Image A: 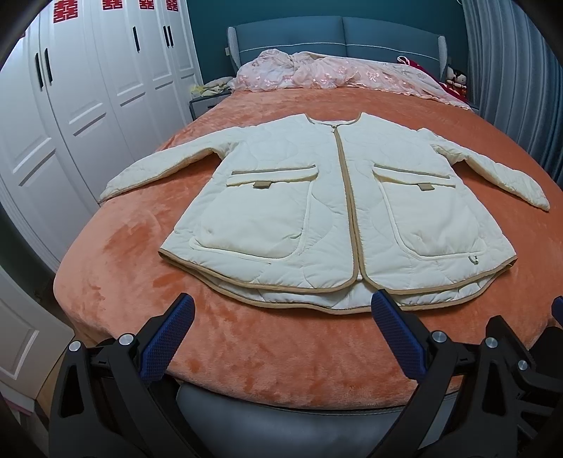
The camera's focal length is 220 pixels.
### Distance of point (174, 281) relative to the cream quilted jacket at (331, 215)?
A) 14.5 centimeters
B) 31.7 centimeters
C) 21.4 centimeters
C

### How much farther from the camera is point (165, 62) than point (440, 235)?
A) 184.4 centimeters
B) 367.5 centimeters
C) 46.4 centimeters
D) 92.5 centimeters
D

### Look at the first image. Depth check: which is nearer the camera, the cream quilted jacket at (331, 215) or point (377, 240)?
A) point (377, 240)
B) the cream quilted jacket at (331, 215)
A

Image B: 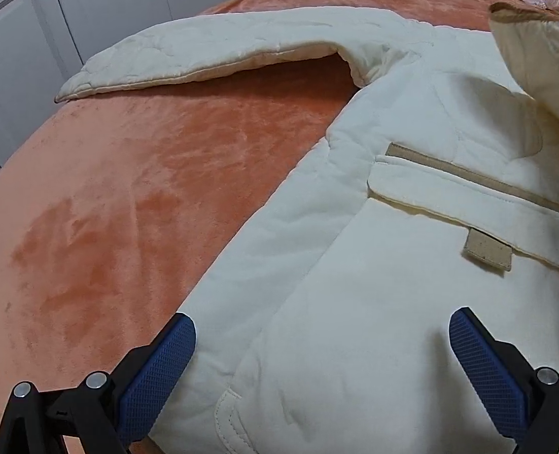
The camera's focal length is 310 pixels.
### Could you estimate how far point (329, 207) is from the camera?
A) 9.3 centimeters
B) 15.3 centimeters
B

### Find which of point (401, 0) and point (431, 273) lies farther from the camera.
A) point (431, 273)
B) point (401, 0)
B

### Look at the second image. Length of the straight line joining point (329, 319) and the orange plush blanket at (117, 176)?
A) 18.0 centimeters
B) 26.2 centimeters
A

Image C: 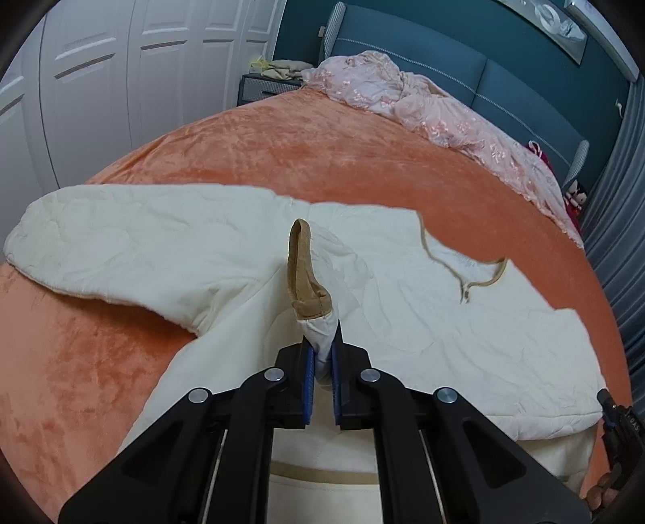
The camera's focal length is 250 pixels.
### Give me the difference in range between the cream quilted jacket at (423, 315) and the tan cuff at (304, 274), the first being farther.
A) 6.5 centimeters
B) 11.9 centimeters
B

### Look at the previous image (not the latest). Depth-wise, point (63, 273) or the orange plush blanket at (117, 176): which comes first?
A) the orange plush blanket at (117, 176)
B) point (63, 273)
B

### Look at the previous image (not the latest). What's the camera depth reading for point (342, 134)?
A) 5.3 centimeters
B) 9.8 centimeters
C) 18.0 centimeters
C

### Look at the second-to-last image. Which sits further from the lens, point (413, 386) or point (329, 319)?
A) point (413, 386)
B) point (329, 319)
B

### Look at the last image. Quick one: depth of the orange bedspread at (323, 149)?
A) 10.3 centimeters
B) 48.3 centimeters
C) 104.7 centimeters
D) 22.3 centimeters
B

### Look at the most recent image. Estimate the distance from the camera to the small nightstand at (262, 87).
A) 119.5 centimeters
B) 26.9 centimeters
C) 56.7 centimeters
A

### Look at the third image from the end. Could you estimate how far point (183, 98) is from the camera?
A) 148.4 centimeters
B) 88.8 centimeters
A

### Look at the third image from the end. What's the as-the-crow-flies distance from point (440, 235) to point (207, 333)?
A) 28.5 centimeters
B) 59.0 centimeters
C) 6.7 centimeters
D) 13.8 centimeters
A

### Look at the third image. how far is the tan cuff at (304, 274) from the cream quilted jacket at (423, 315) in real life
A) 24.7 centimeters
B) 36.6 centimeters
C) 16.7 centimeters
C

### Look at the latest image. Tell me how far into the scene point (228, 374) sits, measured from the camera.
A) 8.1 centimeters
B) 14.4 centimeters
B

